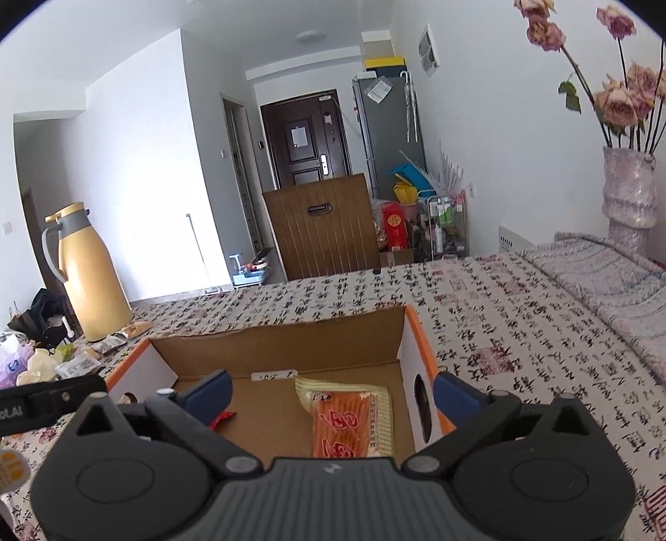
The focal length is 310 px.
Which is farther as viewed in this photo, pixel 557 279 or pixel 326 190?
pixel 326 190

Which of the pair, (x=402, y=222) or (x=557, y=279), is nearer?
(x=557, y=279)

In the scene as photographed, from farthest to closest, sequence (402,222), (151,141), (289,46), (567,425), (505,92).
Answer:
(289,46), (151,141), (402,222), (505,92), (567,425)

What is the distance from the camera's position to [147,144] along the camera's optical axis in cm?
222.9

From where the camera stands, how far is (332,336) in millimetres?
327

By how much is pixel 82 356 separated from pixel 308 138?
4498mm

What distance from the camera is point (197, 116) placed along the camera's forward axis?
225.2 centimetres

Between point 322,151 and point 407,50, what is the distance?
91.43 inches

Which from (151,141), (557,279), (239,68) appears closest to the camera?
(557,279)

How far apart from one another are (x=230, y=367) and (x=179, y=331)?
22.5 centimetres

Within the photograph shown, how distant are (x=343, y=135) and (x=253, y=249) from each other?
2.21 m

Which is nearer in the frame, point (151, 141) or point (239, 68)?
point (151, 141)

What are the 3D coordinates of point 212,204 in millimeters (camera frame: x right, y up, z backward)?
(-1096, 865, -2540)

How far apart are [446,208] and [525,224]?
68.9 centimetres

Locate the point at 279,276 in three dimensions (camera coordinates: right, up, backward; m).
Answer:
(-0.536, 0.245, -3.031)

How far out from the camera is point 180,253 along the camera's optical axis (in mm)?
2688

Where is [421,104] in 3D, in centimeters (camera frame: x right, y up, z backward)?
(76.5, 172.6, -224.8)

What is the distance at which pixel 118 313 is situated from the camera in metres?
0.57

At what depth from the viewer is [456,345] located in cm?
34.5

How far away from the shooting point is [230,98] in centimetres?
297.8

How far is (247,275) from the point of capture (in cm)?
281.6

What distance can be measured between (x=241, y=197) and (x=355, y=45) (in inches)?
105.30

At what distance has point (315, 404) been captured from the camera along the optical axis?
262mm
